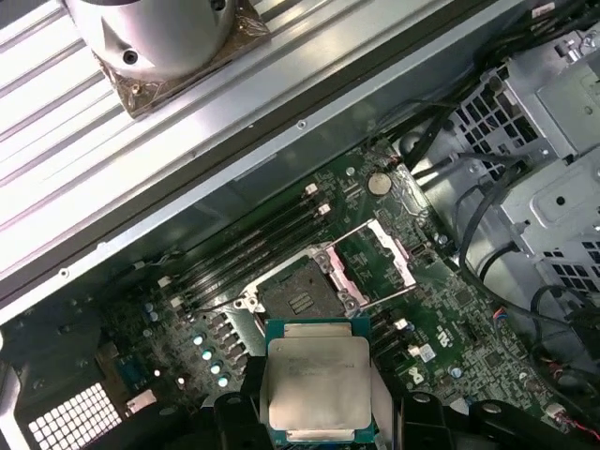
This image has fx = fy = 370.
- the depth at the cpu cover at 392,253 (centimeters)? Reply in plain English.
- The cpu cover at 392,253 has a depth from the camera of 31.8 cm.
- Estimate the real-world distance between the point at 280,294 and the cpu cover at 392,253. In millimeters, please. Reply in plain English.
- A string stretched from the point at 280,294 to the cpu cover at 392,253 would measure 102 mm.
